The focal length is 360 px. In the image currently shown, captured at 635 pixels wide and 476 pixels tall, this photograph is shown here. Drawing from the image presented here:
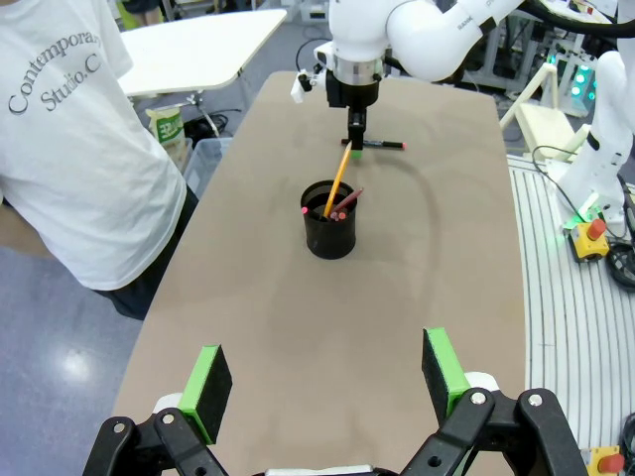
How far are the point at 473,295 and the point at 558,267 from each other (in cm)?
34.2

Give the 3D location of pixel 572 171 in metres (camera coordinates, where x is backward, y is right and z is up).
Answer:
(-0.728, 0.629, 0.186)

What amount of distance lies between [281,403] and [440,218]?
40.7cm

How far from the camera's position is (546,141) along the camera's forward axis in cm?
102.0

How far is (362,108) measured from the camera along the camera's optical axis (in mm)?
596

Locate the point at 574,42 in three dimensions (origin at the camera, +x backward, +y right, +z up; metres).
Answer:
(-1.767, 1.786, 1.426)

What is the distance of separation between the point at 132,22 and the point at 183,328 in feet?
9.21

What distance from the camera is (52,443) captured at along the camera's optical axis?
47.54 inches

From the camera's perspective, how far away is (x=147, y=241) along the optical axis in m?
0.72

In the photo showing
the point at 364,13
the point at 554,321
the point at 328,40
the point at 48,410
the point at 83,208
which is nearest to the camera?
the point at 364,13

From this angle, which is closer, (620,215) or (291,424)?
(291,424)

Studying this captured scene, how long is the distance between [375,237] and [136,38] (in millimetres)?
1426

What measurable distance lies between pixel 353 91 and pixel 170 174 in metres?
0.45

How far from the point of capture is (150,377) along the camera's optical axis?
0.49 metres

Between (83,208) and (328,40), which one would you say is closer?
(83,208)

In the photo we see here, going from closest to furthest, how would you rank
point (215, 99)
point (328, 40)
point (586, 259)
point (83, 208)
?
point (83, 208)
point (586, 259)
point (215, 99)
point (328, 40)

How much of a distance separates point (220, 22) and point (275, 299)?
121.0 centimetres

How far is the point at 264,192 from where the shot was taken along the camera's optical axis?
0.67m

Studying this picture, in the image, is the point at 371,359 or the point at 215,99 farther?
the point at 215,99

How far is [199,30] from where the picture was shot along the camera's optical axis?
1.17m

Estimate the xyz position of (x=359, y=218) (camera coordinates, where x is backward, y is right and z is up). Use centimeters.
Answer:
(-62.5, 7.0, 4.7)

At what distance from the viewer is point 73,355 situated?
1461 mm

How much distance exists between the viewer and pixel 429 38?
1.335ft
